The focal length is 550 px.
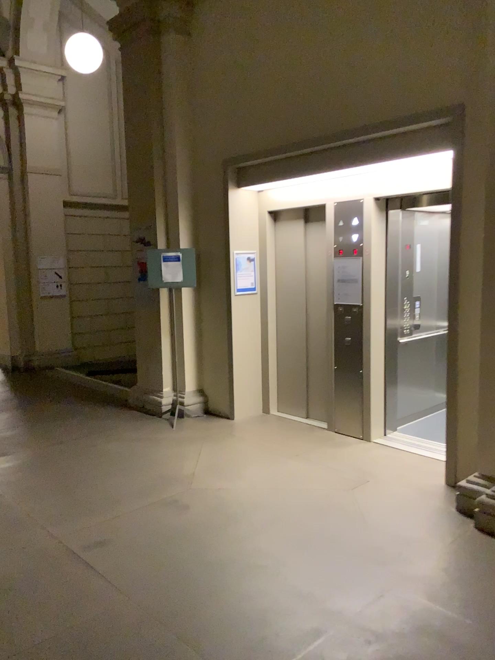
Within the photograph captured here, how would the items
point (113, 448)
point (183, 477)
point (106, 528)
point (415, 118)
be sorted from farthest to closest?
1. point (113, 448)
2. point (183, 477)
3. point (415, 118)
4. point (106, 528)

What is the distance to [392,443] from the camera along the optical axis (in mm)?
4910

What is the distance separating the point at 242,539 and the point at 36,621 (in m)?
1.20

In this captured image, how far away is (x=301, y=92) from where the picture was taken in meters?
4.68

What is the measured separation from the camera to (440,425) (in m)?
4.95

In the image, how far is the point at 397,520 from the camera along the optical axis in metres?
3.45

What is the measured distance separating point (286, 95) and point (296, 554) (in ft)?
12.2

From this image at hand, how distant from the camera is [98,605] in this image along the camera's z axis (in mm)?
2652

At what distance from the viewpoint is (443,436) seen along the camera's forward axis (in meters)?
4.05

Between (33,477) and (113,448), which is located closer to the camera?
(33,477)

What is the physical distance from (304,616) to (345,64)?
3897 mm

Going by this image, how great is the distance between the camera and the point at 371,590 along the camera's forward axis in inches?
108

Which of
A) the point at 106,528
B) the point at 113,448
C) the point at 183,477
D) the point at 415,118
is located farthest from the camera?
the point at 113,448

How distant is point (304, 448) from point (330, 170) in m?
2.43

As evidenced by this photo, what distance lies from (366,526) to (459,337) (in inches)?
56.9

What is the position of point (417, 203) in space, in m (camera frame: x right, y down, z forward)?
(1.50, -1.04, 4.78)

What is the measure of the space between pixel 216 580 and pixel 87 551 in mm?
816

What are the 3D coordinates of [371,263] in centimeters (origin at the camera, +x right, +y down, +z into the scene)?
(113, -54, 494)

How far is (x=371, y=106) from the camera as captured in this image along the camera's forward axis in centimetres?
421

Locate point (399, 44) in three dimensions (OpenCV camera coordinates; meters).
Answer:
(1.12, -2.04, 3.99)

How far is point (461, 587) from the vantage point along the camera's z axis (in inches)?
108

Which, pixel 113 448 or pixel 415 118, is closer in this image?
pixel 415 118
